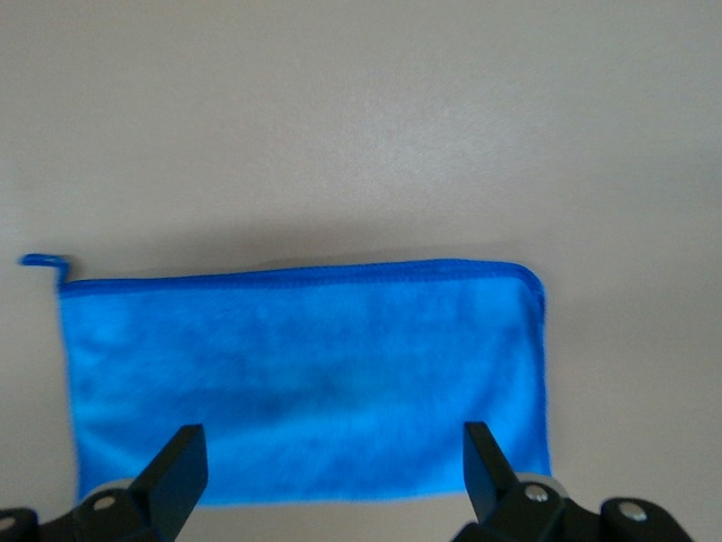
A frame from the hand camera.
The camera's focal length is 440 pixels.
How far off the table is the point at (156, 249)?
around 0.0 centimetres
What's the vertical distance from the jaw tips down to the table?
around 10.6 centimetres
